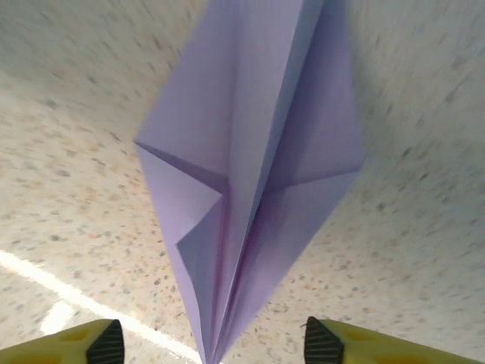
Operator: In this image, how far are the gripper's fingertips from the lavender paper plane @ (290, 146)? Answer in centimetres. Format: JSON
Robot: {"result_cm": 10.9}
